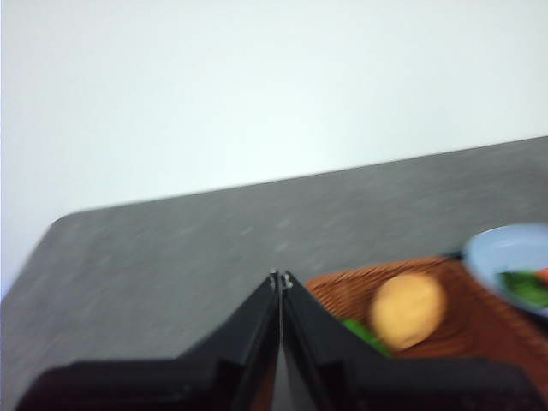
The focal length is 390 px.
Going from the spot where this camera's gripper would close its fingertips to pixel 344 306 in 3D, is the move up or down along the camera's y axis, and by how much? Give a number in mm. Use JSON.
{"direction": "down", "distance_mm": 90}

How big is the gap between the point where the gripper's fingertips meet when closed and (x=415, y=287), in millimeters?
307

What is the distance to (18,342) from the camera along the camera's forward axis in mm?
484

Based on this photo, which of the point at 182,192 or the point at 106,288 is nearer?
the point at 106,288

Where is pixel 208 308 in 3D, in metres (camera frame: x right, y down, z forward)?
(-0.094, 0.134, 0.507)

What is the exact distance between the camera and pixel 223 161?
805mm

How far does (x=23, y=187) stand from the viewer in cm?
73.4

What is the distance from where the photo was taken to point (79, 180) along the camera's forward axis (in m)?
0.754

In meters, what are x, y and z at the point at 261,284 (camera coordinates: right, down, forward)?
(-0.006, 0.024, 0.121)

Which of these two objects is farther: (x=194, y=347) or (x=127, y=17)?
(x=127, y=17)

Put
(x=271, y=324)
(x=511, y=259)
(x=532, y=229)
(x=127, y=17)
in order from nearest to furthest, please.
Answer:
1. (x=271, y=324)
2. (x=511, y=259)
3. (x=532, y=229)
4. (x=127, y=17)

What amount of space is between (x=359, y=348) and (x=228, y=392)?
0.110 feet

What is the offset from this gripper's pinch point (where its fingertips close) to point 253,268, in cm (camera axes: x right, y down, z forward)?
(-4.1, 6.6, 44.2)

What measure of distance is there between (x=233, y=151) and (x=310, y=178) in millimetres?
174

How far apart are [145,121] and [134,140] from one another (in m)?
0.044

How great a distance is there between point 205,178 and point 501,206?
1.819ft

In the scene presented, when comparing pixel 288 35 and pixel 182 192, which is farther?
pixel 182 192

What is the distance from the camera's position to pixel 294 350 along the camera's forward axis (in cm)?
9.7

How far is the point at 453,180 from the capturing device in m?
0.766

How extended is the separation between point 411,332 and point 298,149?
1.711 ft

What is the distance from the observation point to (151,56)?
2.259 ft

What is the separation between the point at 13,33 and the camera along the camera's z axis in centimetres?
63.1

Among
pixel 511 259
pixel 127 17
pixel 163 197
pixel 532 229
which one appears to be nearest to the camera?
pixel 511 259

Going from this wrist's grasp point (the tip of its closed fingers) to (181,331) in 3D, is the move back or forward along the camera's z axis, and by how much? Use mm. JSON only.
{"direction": "forward", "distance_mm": 343}

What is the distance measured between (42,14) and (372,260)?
2.133 feet

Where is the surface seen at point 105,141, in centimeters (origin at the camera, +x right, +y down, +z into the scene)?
(-32.8, -12.1, 73.4)

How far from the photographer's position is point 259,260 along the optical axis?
589 millimetres
